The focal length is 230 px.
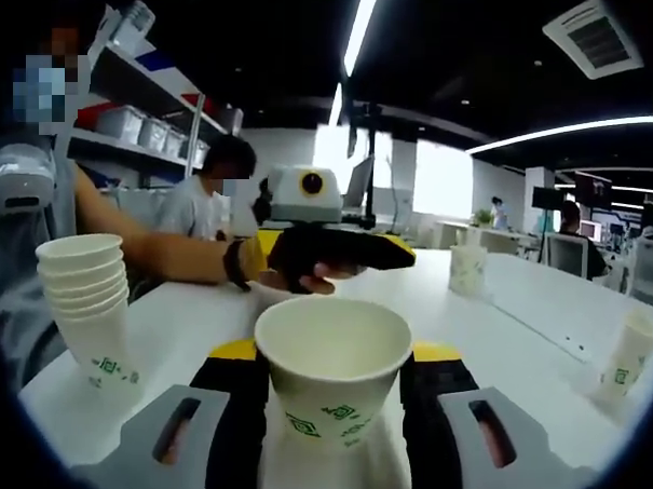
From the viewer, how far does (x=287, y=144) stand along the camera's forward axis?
4.792m

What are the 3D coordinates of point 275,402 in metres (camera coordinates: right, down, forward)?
(-0.039, 0.119, 0.140)

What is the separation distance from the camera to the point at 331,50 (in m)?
2.184

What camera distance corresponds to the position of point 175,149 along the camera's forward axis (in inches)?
66.33

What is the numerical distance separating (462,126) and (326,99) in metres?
2.774

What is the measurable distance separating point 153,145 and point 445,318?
2076 millimetres

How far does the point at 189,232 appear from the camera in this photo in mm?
865

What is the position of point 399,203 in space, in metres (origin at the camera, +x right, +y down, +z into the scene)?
(1.693, -0.943, 5.031)

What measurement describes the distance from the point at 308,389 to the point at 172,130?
87.23 inches

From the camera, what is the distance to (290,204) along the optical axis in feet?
0.766

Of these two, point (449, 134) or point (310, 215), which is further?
point (449, 134)

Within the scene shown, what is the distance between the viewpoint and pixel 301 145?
480.7 centimetres

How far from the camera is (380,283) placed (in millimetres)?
447

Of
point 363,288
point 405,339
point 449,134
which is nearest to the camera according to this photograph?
point 405,339

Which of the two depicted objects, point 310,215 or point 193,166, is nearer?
point 310,215

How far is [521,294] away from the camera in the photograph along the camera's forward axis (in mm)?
358

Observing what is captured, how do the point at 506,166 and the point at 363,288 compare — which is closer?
the point at 363,288

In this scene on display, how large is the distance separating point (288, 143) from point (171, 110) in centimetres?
342.3

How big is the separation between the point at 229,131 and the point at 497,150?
6.053 metres

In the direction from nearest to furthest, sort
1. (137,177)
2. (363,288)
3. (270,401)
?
(270,401), (363,288), (137,177)

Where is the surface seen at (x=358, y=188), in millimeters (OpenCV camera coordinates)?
(141, -244, 966)

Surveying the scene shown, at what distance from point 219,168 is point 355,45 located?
1938 millimetres

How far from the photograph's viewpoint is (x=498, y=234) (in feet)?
9.655
